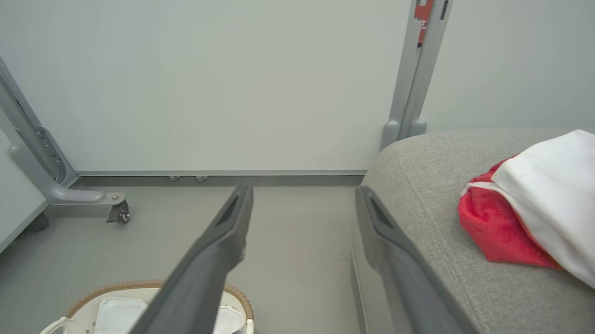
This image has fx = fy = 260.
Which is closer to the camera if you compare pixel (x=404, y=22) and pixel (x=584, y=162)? pixel (x=584, y=162)
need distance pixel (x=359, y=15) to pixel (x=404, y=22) 92 mm
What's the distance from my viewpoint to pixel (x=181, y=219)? 711 mm
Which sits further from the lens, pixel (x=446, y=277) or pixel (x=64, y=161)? pixel (x=64, y=161)
